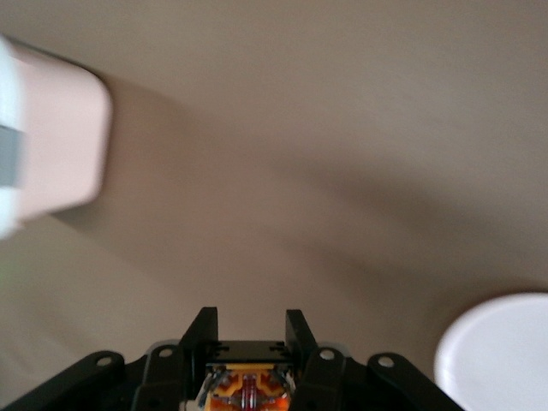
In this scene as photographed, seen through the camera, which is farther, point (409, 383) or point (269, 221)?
point (269, 221)

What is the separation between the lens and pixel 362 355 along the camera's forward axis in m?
0.382

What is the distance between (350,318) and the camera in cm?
37.9

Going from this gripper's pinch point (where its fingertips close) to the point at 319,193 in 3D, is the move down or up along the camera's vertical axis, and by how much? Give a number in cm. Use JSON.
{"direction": "up", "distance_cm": 7.5}

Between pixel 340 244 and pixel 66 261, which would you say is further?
pixel 66 261

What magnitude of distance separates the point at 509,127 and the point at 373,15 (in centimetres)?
16.5

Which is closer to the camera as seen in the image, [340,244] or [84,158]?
[340,244]

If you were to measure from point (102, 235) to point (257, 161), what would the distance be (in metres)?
0.293

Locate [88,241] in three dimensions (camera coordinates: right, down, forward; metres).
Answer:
(-0.302, 0.055, 0.530)

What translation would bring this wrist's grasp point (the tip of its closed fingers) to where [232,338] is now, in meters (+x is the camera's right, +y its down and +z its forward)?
(-0.048, 0.118, 0.282)

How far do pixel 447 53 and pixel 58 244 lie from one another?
0.625 m

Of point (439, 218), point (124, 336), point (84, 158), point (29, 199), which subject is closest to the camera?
point (439, 218)

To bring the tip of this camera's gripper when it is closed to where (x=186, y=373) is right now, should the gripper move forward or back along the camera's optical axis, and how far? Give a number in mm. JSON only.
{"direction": "back", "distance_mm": 56}

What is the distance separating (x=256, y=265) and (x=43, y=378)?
558 millimetres

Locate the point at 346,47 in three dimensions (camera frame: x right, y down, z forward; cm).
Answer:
(7.2, -16.3, 33.8)

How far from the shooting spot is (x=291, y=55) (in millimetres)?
361

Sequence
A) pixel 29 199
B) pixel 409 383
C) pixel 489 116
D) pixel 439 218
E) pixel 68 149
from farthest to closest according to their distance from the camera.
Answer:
pixel 68 149 → pixel 29 199 → pixel 439 218 → pixel 489 116 → pixel 409 383

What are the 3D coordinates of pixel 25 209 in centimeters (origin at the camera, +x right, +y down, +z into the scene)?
(-28.3, 0.3, 37.0)

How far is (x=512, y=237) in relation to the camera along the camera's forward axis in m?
0.311

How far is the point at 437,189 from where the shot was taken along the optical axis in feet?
1.075

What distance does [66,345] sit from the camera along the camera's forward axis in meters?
0.600

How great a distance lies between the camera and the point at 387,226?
1.149 ft

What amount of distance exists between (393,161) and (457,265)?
124mm

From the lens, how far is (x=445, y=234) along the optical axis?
333mm

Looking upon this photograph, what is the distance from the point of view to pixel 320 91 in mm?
355

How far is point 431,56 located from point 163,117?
323mm

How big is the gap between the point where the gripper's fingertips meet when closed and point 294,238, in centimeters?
23.1
